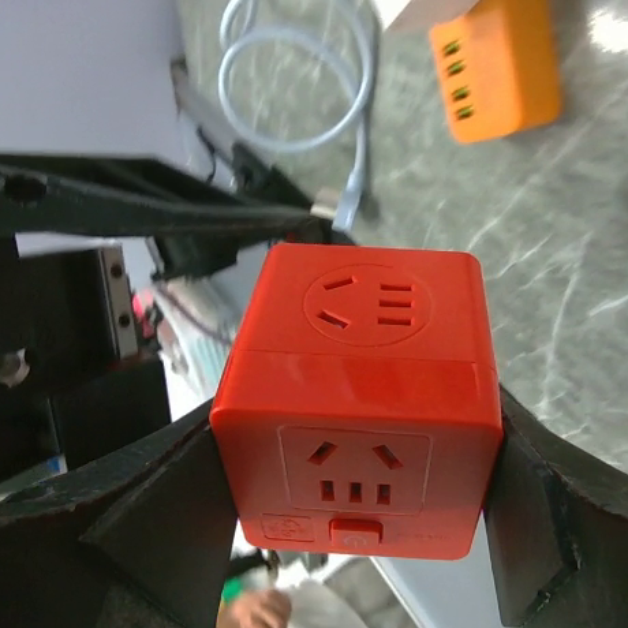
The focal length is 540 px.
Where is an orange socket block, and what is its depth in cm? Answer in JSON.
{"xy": [358, 419], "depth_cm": 10.2}
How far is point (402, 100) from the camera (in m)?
0.360
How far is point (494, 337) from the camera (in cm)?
37.8
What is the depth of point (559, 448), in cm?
9.5
